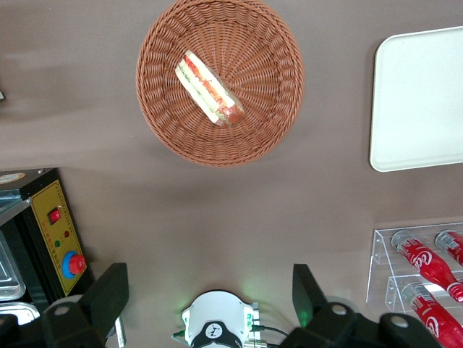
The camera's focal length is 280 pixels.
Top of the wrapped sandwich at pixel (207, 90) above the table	13 cm
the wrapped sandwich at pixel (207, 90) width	5 cm
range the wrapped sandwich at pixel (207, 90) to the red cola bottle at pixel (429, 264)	57 cm
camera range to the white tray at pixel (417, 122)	57 cm
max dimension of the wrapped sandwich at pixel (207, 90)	15 cm
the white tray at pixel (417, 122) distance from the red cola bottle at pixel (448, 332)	40 cm
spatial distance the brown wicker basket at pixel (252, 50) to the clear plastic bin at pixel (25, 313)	67 cm
